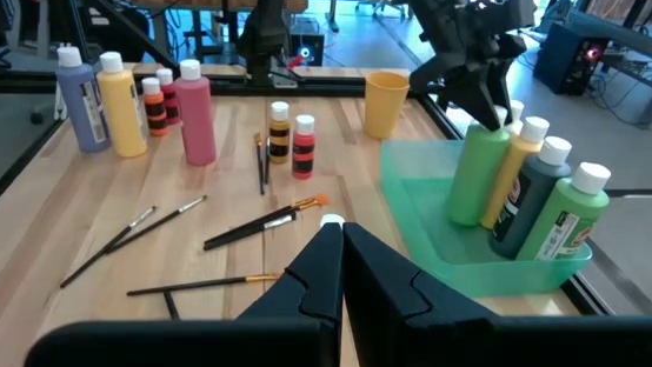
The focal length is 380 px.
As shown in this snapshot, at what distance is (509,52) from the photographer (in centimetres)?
46.8

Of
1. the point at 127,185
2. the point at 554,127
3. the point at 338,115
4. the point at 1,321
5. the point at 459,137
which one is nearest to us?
the point at 1,321

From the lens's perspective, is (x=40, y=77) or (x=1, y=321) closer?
(x=1, y=321)

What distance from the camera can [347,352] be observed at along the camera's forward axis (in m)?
0.38

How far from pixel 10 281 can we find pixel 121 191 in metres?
0.17

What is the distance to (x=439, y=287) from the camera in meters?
0.07

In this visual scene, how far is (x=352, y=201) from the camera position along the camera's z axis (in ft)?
1.87

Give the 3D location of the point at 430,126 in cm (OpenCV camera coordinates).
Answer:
(21.2, -11.7, 78.3)

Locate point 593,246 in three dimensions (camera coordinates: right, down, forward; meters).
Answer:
(1.221, 0.286, 1.776)

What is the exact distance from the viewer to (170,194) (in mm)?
544

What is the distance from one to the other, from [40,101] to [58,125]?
2253mm

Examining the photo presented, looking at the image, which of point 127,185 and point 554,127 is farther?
point 554,127

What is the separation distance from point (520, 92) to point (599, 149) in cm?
88.0

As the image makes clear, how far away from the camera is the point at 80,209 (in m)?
0.50

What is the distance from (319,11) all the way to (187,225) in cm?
447.8

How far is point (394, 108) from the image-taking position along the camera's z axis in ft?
2.27

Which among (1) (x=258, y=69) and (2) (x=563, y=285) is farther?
(1) (x=258, y=69)

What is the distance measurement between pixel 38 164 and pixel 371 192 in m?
0.52

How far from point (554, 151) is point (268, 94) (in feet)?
1.91

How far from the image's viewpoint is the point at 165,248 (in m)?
0.46

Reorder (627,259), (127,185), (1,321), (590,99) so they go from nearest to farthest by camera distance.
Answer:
(1,321), (127,185), (627,259), (590,99)

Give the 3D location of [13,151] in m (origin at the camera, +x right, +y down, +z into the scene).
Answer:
(-1.661, -0.172, 1.932)

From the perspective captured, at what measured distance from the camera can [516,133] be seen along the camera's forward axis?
48.7 centimetres
